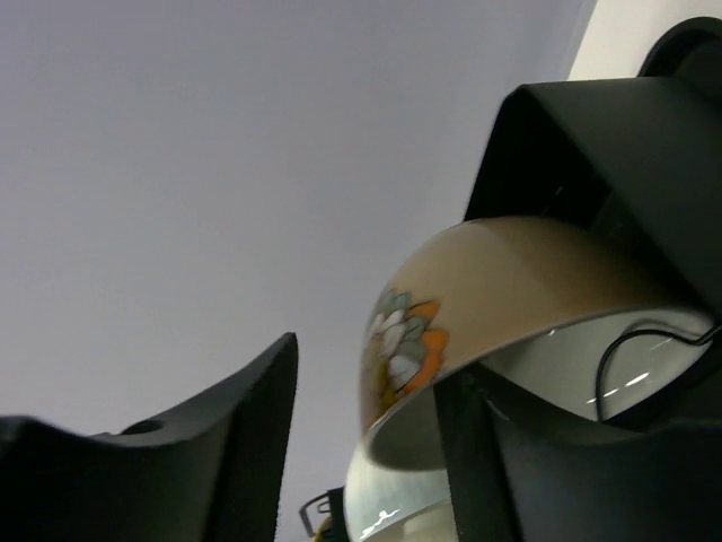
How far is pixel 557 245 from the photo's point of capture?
124 millimetres

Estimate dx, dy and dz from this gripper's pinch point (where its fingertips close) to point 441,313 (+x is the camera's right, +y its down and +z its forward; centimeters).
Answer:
(2.0, -0.9, -3.1)

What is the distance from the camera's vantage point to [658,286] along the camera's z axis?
0.114 metres

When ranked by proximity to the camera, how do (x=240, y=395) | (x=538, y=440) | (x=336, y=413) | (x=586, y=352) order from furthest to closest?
(x=336, y=413) → (x=586, y=352) → (x=240, y=395) → (x=538, y=440)

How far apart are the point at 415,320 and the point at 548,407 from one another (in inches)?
1.78

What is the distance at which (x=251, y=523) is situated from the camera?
8.5 cm

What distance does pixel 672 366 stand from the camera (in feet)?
0.487

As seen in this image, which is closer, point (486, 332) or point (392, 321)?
point (486, 332)

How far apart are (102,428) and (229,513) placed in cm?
49.6

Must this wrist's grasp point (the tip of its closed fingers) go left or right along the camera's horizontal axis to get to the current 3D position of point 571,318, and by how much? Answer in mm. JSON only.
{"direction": "right", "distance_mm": 48}

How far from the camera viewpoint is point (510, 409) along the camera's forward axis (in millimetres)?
83

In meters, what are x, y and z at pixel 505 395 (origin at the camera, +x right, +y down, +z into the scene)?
(0.028, 0.024, 0.091)

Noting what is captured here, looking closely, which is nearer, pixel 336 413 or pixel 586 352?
pixel 586 352

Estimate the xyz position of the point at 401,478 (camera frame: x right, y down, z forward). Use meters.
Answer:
(0.014, 0.091, 0.200)

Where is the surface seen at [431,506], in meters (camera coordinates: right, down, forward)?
(0.027, 0.099, 0.191)

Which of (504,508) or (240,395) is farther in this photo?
(240,395)

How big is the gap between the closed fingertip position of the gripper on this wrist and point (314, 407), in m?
0.383

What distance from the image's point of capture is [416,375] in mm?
112

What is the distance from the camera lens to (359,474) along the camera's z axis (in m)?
0.223

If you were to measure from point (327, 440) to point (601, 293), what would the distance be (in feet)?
1.736

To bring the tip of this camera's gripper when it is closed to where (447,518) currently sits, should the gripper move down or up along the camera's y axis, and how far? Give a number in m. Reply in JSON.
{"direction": "down", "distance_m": 0.089}

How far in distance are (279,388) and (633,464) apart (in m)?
0.083

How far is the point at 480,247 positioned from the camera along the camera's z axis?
12.9 centimetres

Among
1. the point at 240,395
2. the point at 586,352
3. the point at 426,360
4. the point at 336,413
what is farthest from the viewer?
the point at 336,413

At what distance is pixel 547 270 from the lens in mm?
116

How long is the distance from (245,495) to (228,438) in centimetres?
1.6

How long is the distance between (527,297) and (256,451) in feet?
0.236
